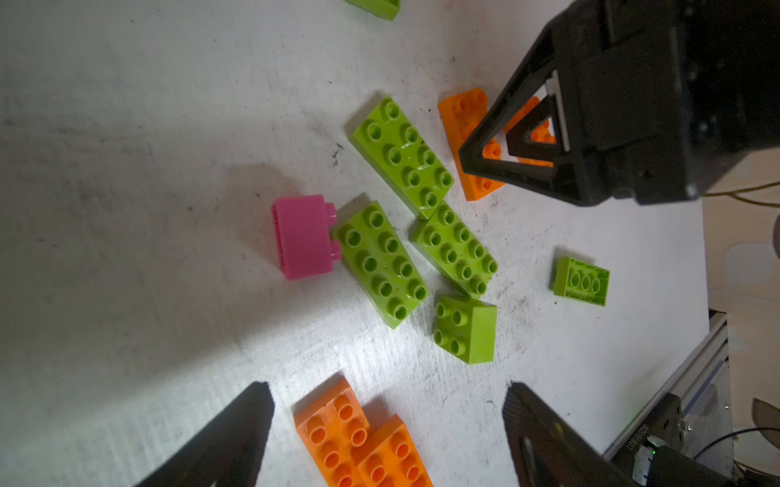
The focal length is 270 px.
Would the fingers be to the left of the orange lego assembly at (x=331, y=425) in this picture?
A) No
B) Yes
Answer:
A)
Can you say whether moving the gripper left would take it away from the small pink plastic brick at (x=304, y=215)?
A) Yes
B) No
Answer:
B)
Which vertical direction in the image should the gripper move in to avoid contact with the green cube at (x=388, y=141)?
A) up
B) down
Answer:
B)
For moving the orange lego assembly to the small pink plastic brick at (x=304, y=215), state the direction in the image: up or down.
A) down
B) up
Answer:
B)
